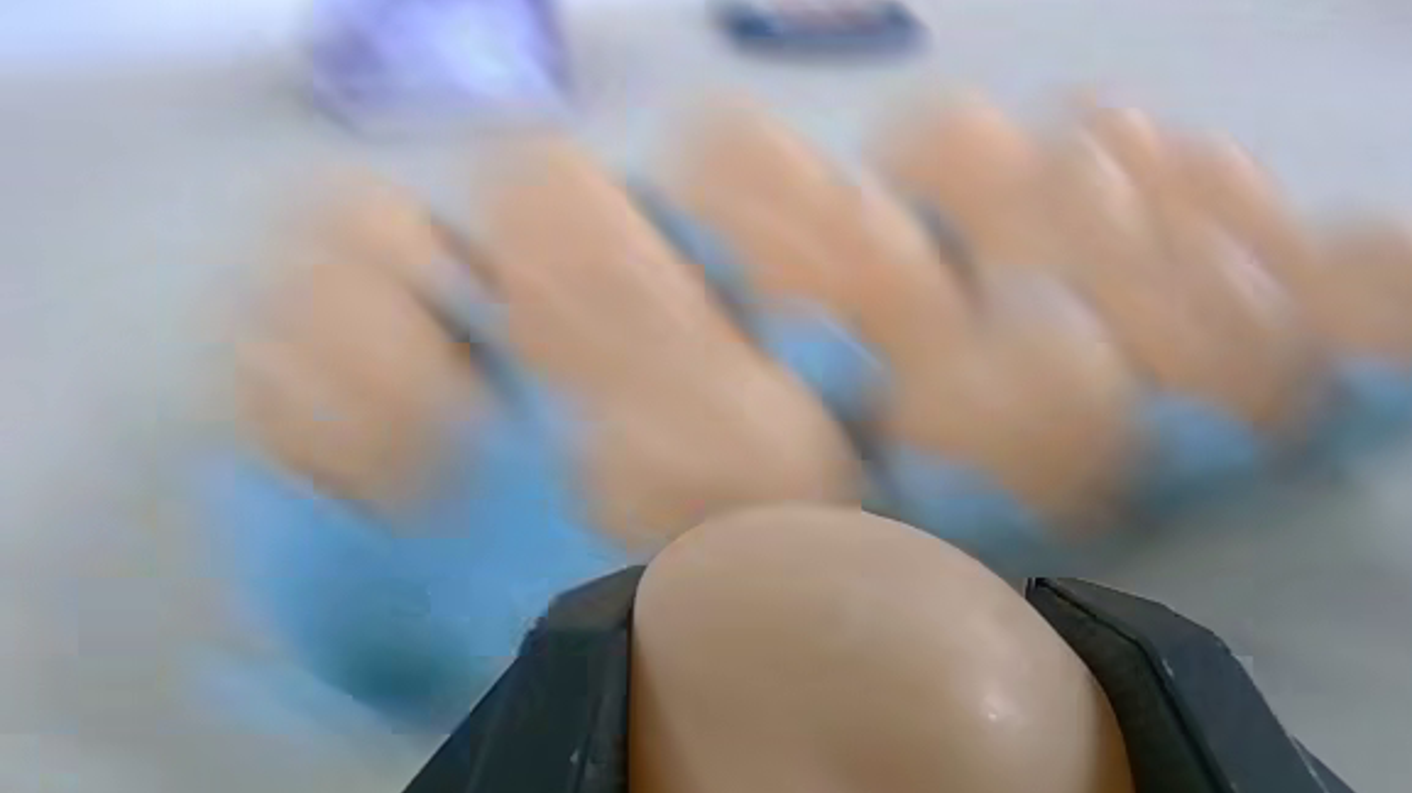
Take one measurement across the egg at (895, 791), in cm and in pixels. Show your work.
Real size ≈ 3.8 cm
Edges: (632, 791), (1131, 791)
Apparent size = 1131 − 632 = 499 px
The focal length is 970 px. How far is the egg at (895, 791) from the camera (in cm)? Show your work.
Depth = focal length × real size ÷ apparent size = 970 × 3.8 ÷ 499 = 7.4 cm
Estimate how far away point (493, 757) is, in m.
0.066
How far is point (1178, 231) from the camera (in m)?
0.194
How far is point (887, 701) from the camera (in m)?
0.071
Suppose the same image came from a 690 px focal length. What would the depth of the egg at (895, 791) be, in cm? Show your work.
Depth = focal length × real size ÷ apparent size = 690 × 3.8 ÷ 499 = 5.3 cm
